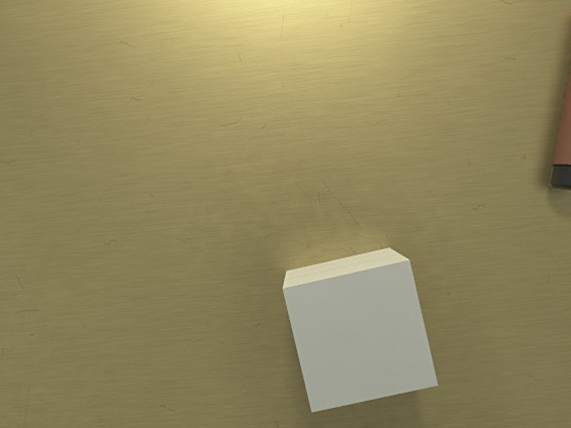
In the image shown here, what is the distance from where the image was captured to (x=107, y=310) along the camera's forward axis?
0.764 ft

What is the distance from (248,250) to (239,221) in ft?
0.042

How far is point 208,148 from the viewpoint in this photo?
0.229 meters

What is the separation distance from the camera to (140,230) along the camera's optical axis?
23.1 centimetres

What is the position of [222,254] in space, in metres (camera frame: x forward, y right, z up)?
(0.231, -0.026, -0.017)

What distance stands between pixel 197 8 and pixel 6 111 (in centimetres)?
9.1

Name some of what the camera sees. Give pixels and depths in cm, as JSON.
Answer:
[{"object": "block", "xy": [358, 329], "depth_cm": 18.6}]

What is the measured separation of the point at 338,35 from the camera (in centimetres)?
22.6

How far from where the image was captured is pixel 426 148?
0.227m

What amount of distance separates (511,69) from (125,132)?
0.160 meters

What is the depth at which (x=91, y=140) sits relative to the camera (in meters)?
0.231

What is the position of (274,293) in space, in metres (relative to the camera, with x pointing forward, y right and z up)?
(0.230, -0.005, -0.033)

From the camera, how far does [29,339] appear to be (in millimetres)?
234

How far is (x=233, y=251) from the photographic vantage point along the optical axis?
230mm

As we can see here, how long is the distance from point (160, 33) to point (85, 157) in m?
0.060
